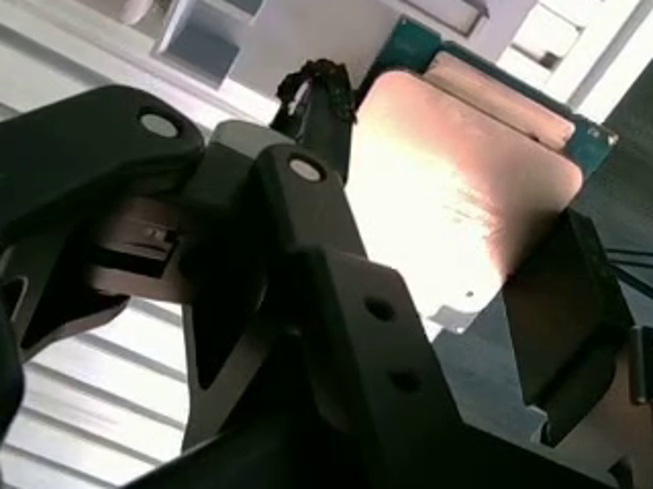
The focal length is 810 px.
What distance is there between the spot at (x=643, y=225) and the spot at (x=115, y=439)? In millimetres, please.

1088 mm.

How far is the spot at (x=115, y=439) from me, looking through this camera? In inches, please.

21.3 in.

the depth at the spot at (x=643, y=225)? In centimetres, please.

136.8 cm.

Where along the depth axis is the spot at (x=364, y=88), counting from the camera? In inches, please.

5.5 in.

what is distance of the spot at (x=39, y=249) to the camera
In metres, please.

0.093 m.

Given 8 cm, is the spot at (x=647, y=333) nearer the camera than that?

No.

